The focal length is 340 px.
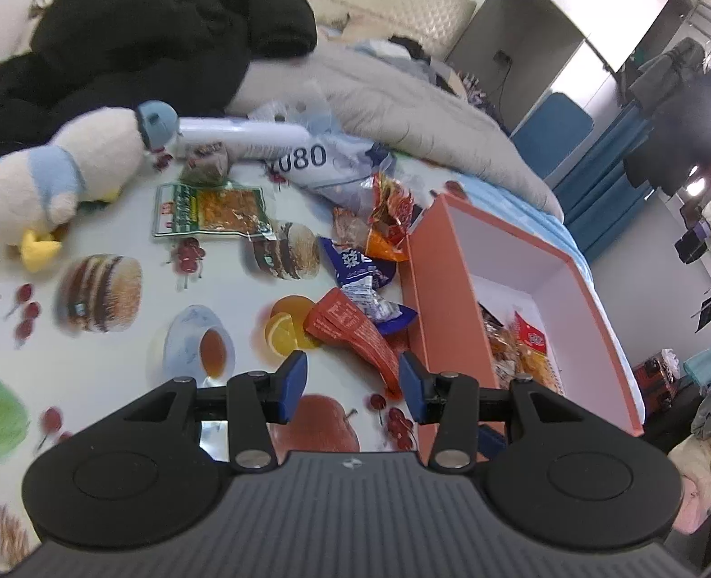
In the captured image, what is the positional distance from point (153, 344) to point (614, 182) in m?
2.560

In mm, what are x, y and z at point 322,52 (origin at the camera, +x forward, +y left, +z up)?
(652, 78, 558)

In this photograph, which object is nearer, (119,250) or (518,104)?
(119,250)

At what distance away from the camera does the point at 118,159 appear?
0.280 m

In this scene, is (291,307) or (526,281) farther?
(526,281)

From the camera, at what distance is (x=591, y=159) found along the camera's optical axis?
1859mm

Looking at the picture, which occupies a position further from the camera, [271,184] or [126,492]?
[271,184]

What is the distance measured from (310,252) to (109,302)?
0.249m

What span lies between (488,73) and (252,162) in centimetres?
201.0

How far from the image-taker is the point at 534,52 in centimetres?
145.2

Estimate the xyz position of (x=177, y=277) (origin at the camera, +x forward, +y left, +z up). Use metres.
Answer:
(0.321, 0.188, 0.011)

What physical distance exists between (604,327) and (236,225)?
0.552 metres

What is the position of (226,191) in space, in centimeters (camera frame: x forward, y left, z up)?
(40.7, 16.9, 12.6)

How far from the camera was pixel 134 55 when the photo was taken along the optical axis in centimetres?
34.8

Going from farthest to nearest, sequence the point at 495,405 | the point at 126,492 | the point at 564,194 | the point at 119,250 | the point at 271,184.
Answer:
1. the point at 564,194
2. the point at 271,184
3. the point at 119,250
4. the point at 495,405
5. the point at 126,492

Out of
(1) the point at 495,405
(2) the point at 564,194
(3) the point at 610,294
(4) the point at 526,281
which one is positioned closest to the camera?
(1) the point at 495,405

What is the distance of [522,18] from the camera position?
1.379 m

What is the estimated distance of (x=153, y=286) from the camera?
0.302m

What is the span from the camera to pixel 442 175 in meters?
0.724

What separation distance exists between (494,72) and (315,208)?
2014mm

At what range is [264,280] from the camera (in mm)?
368

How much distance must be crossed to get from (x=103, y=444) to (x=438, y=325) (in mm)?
336

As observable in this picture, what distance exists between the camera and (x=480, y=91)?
5.851 feet
